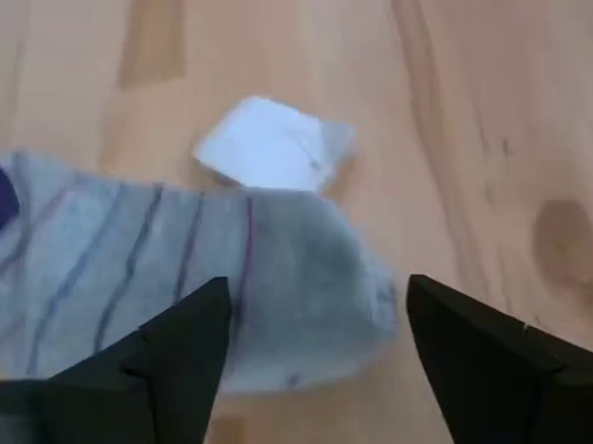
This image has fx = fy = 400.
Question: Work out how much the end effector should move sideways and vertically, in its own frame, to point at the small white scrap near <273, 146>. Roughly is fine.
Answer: The sideways and vertical offset from the gripper's axis to the small white scrap near <273, 146> is 2 centimetres to the left and 3 centimetres up.

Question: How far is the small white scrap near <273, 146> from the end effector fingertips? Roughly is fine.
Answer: The small white scrap near <273, 146> is 5 centimetres away.

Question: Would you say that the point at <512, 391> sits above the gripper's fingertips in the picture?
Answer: No.

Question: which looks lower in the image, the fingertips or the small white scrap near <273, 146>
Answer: In the image, the fingertips appear lower than the small white scrap near <273, 146>.

